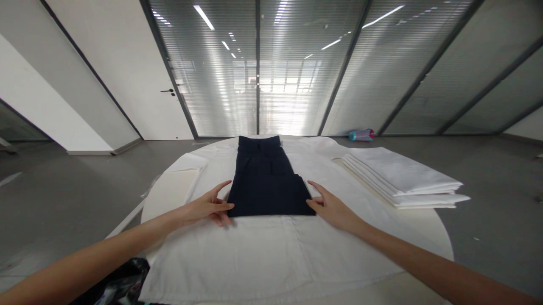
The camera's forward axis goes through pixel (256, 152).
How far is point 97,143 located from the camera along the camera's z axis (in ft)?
6.634

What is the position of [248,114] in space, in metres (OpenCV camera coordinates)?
(-0.217, -1.433, 3.838)

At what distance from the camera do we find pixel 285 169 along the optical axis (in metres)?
0.453

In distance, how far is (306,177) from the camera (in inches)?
16.87

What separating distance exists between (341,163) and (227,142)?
1.737 feet

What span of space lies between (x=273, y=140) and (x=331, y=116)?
7.303ft

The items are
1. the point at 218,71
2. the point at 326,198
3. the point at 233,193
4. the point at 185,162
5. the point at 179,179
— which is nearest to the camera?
the point at 326,198

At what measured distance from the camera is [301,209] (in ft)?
1.066

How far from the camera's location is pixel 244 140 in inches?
25.79

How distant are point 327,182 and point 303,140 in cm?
35.5

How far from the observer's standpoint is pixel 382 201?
34.8 cm

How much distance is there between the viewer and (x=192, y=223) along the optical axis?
0.276 metres

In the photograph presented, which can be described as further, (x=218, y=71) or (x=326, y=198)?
(x=218, y=71)

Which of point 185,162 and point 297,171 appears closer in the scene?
point 297,171

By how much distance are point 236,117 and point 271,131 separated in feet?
5.844

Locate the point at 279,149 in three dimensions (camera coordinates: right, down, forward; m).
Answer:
(0.102, -0.017, 0.589)

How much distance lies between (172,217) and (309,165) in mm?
442

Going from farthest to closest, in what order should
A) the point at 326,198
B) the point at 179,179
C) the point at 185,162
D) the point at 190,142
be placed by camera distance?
the point at 190,142, the point at 185,162, the point at 179,179, the point at 326,198

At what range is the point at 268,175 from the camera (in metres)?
0.421

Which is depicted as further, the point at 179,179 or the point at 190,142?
the point at 190,142

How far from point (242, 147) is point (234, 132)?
3.829 m

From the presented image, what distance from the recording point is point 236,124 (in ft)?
15.585

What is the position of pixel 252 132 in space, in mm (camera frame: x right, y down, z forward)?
(-88, -693, 3442)
